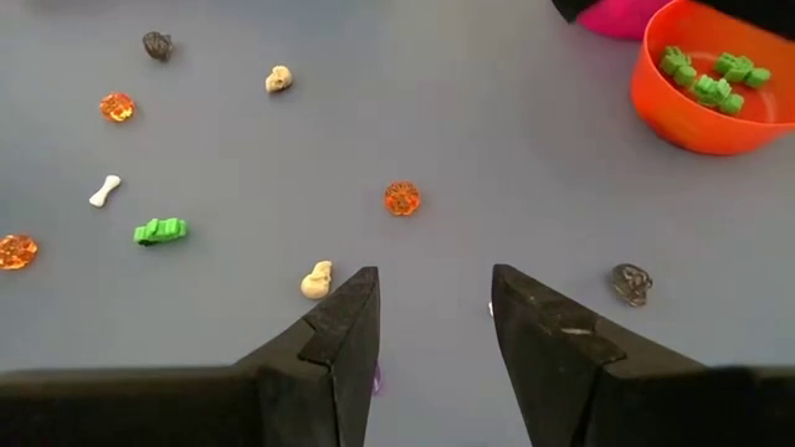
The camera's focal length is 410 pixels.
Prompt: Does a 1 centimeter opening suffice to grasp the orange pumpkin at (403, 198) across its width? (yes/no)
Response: No

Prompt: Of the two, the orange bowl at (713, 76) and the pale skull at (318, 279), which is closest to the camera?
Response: The pale skull is the nearer one.

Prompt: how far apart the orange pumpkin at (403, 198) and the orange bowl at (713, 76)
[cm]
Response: Just about 25.6 centimeters.

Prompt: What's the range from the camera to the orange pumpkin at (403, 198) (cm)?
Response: Around 26.6 centimeters.

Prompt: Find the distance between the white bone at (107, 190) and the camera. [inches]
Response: 11.3 inches from the camera.

